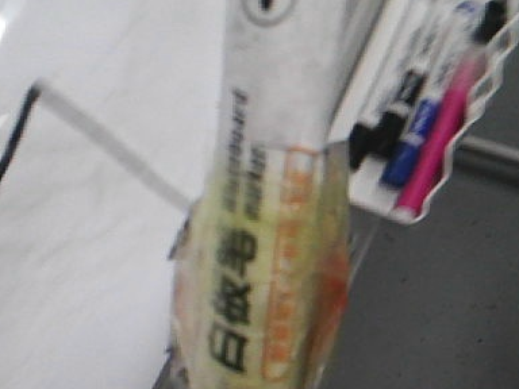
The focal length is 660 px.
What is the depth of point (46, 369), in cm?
23.7
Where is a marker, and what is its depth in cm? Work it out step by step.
Position in the image: (472, 68)
Edge pixels: (404, 219), (502, 0)
Size in pixels = sqrt((502 - 404)**2 + (219 - 0)**2) = 240 px
Actual size ~ 16.0 cm
Depth = focal length * actual size / size in pixels = 660 * 16.0 / 240 = 44.0 cm
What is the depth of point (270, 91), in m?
0.081
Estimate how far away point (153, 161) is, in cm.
24.8
